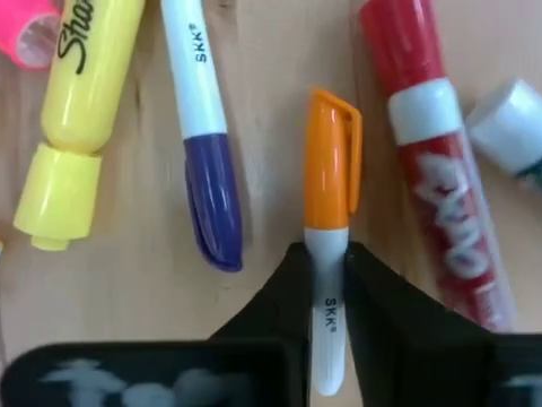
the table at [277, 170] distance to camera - 10.3 cm
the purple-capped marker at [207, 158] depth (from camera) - 9.2 cm
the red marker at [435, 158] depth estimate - 8.5 cm
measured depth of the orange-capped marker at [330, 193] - 9.0 cm
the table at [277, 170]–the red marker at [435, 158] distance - 4.2 cm
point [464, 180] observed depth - 8.5 cm
